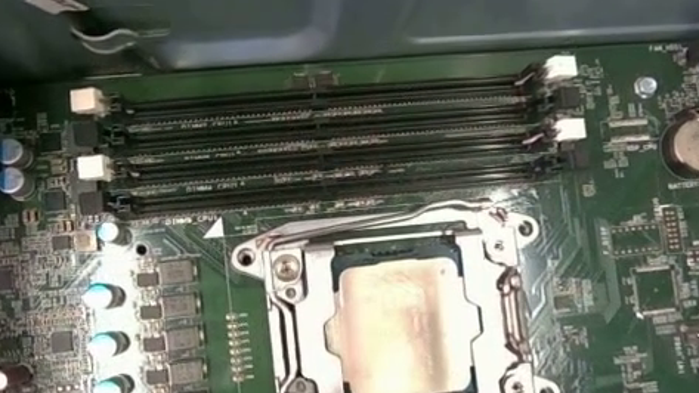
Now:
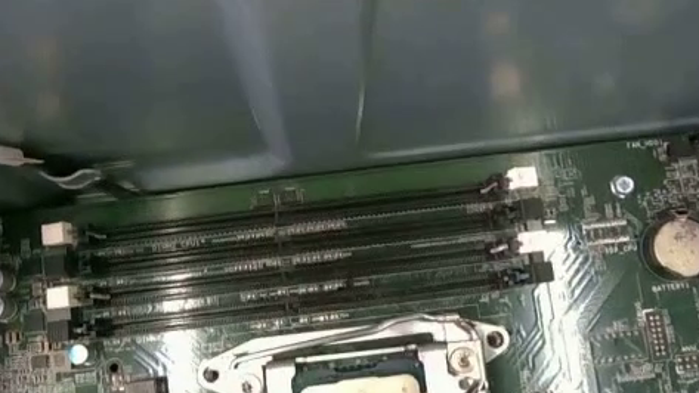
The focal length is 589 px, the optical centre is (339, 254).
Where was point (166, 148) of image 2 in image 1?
[211, 11]
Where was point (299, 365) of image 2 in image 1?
[337, 248]
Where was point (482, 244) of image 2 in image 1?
[514, 135]
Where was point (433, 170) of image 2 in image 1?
[469, 61]
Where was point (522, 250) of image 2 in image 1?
[558, 139]
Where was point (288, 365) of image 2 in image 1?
[327, 248]
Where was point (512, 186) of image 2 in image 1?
[551, 75]
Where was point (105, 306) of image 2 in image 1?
[134, 184]
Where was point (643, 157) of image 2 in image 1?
[664, 60]
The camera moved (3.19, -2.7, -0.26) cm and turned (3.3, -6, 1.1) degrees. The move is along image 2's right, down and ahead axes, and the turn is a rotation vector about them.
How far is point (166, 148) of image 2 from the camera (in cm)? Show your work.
Same point in image 1: (211, 11)
Lens distortion: small
Without the rotation = (211, 11) rotated by (-3.3, 6, -1.1) degrees = (272, 55)
Disparity in x = 272 - 166 = 106 px
Pixels from centre = 272 - 339 = -67 px
Depth = (focal length * move right - pixels from centre * move ahead) / disparity = (589 * 3.19 - (-67) * (-0.26)) / 106 = (1878.91 - 17.42) / 106 = 1861.49 / 106 = 17.6 cm
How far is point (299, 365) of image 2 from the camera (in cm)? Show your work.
Same point in image 1: (337, 248)
Lens distortion: small
Without the rotation = (337, 248) rotated by (-3.3, 6, -1.1) degrees = (399, 281)
Disparity in x = 399 - 299 = 100 px
Pixels from centre = 399 - 339 = 60 px
Depth = (focal length * move right - pixels from centre * move ahead) / disparity = (589 * 3.19 - 60 * (-0.26)) / 100 = (1878.91 - (-15.6)) / 100 = 1894.51 / 100 = 18.9 cm
